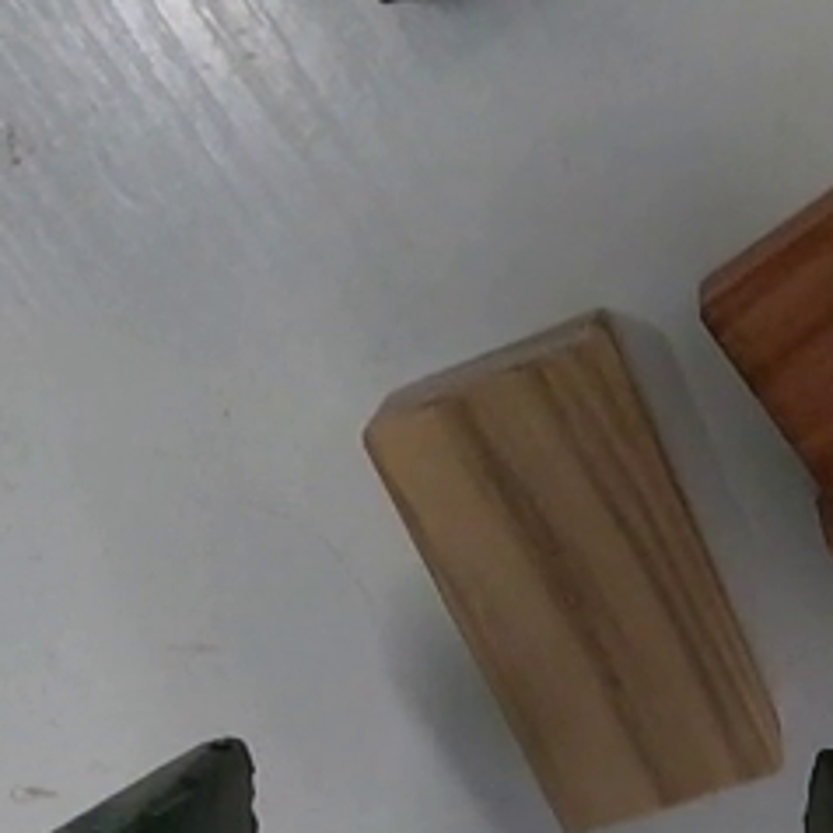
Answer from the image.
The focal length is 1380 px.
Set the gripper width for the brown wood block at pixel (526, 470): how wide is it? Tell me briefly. That'd be about 1.2 in.
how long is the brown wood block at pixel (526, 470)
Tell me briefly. It measures roughly 2.3 in.
